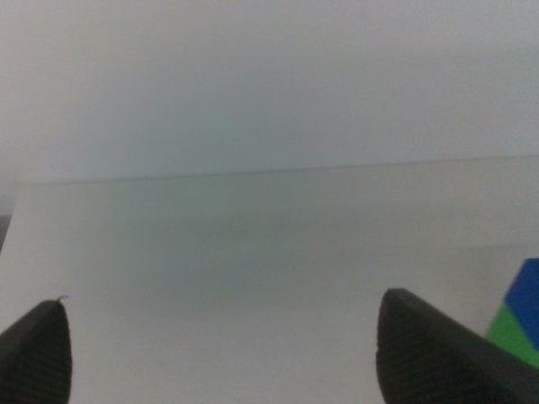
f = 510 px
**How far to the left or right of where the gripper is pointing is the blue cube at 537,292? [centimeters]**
My estimate is 24.2 cm to the right.

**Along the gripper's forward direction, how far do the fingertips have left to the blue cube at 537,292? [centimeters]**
Around 22.4 cm to go.

